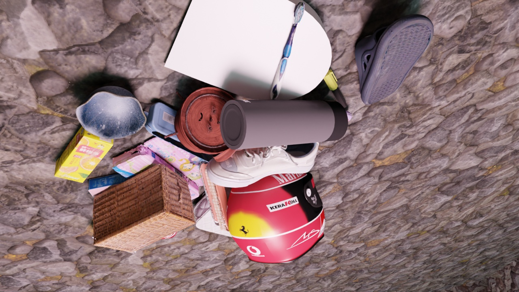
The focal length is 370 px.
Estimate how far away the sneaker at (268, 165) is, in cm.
75.3
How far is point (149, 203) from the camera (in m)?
0.74
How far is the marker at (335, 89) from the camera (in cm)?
76.7
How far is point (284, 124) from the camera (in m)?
0.64
